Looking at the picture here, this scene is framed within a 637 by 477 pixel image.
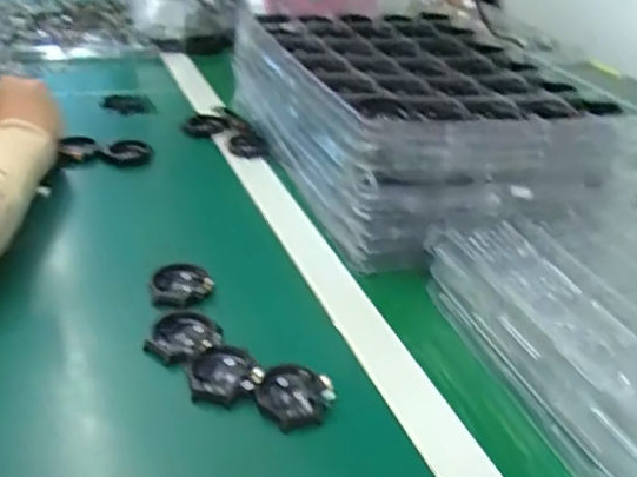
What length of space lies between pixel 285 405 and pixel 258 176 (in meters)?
0.41

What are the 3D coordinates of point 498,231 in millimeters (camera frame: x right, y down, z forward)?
(160, -6, 620)

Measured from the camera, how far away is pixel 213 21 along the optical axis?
1.52m

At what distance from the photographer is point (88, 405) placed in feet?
1.49

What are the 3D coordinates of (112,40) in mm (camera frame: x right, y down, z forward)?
(-365, -351, 1222)

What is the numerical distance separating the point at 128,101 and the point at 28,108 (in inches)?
7.35

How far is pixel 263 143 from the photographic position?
858 millimetres

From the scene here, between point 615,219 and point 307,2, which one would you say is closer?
point 615,219

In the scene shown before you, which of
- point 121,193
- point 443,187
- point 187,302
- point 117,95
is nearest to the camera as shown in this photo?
point 187,302

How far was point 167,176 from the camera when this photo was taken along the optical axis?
814 millimetres

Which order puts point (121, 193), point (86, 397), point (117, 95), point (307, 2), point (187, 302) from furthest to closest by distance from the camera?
point (307, 2) > point (117, 95) > point (121, 193) > point (187, 302) > point (86, 397)

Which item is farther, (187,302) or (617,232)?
(617,232)

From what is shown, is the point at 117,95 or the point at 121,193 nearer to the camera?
the point at 121,193

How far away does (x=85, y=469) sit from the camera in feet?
1.52

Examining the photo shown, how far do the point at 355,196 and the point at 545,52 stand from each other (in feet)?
3.31

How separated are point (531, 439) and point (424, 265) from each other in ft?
0.61

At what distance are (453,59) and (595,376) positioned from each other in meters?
0.52

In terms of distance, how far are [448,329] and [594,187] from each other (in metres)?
0.22

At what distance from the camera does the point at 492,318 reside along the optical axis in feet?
1.69

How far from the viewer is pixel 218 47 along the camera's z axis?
4.468ft

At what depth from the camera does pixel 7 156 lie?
62.4 cm

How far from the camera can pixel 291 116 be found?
74.9cm

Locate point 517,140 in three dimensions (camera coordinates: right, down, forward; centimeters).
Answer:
(18.1, -8.9, 63.8)
